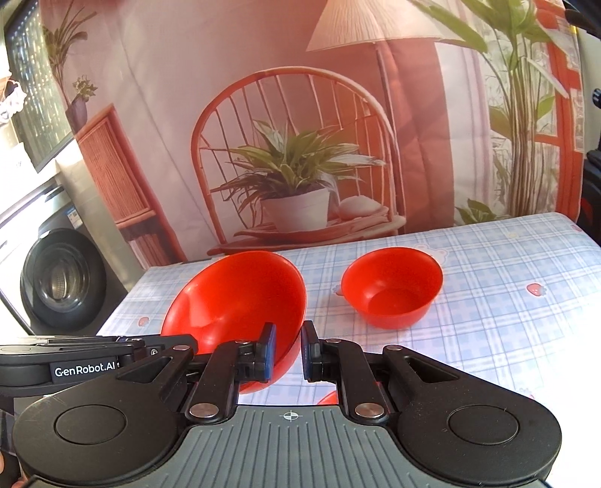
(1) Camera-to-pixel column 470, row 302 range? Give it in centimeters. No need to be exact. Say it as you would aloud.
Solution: Twenty-nine centimetres.
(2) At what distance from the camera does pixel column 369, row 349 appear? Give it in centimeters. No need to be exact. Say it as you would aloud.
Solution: Twenty-nine centimetres.
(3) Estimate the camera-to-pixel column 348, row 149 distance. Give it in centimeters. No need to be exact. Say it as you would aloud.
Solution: Forty-nine centimetres.
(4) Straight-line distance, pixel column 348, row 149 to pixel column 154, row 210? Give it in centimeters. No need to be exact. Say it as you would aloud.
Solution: Forty-eight centimetres.
